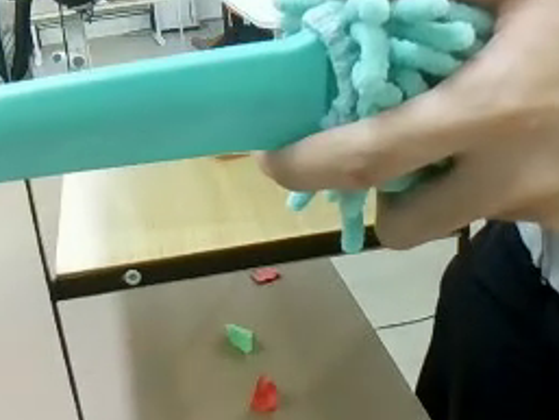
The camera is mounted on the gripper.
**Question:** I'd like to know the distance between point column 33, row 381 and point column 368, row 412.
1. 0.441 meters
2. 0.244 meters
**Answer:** 2

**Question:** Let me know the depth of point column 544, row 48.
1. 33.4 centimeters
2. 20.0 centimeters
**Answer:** 2

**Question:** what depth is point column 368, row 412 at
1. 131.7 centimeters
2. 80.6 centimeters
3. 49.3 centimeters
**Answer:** 3

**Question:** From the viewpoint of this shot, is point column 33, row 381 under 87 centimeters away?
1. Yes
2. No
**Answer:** 1

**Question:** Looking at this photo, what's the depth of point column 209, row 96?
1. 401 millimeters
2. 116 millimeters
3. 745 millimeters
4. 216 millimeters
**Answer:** 4

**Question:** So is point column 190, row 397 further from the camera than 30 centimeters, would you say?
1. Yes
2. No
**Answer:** 1

